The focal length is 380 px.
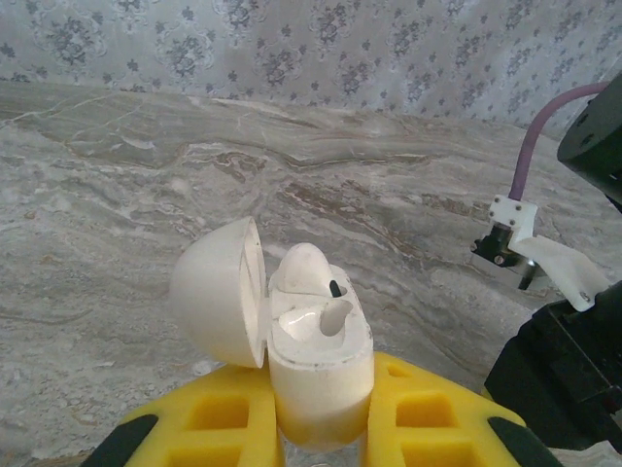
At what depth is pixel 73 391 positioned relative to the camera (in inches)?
7.91

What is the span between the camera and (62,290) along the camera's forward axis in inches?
9.38

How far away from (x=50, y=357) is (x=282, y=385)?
7.95 inches

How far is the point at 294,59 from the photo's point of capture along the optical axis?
0.477m

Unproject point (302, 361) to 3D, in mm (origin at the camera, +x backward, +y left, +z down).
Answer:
(-65, 1, 22)

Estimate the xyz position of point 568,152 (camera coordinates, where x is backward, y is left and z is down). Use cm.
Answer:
(-15.8, -10.9, -3.4)

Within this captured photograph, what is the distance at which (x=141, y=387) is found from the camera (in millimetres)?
212

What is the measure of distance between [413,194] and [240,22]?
0.900 ft

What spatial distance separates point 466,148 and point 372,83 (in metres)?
0.171

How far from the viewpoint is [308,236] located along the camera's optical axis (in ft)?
1.108

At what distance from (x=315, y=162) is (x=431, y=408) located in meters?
0.371

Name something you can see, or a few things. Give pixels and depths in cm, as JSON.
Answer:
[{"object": "charging case", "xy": [321, 361], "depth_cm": 6.5}]

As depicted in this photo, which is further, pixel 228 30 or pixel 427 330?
pixel 228 30

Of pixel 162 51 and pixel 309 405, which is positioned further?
pixel 162 51

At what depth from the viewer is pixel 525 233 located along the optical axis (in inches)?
8.32

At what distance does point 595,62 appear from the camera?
674 millimetres

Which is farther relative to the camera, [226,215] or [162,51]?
[162,51]

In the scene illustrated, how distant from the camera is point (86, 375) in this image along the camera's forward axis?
20.9cm
